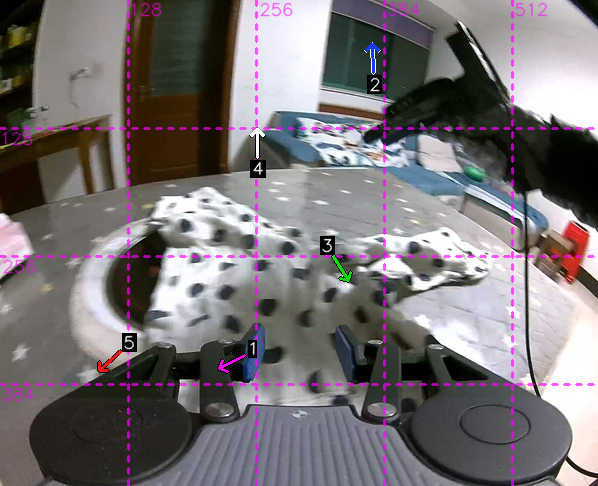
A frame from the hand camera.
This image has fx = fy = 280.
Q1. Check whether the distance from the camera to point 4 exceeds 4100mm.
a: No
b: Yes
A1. a

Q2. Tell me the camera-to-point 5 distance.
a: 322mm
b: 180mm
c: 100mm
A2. b

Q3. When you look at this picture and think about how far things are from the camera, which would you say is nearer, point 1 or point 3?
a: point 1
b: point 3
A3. a

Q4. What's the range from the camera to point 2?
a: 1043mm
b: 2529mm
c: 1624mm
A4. b

